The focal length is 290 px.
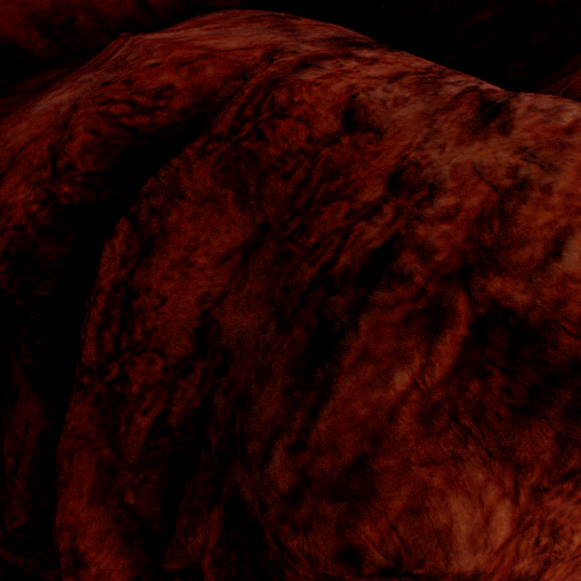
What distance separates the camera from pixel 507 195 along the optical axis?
1479 millimetres

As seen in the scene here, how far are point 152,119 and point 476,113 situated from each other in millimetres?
2230

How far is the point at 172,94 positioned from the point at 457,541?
302cm

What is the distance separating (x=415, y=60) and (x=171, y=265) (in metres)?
2.99

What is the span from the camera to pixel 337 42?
282cm

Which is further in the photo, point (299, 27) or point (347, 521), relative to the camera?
point (299, 27)

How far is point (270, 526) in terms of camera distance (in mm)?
1270

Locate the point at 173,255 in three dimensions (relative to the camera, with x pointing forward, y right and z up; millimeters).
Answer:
(1827, -734, 220)

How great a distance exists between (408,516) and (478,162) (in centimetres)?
174

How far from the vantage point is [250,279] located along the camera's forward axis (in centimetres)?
184

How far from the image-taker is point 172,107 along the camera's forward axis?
2.21 metres

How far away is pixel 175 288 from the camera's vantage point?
1809 millimetres

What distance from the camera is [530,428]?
1115mm

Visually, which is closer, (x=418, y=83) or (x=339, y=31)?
(x=418, y=83)

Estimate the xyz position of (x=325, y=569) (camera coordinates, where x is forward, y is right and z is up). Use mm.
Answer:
(1064, 128, -1023)

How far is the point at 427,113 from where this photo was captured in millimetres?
1974

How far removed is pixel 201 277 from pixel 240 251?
0.30 m

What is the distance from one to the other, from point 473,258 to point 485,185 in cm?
45

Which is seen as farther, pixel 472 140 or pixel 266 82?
pixel 266 82

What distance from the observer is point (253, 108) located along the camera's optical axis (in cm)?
190

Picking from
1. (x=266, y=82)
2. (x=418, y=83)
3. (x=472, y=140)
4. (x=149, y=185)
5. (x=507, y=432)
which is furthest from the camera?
(x=418, y=83)

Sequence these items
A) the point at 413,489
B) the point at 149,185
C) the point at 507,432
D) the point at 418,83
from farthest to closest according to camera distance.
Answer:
the point at 418,83 → the point at 149,185 → the point at 507,432 → the point at 413,489

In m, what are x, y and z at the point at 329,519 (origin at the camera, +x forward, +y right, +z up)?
(1.10, 0.15, -0.87)
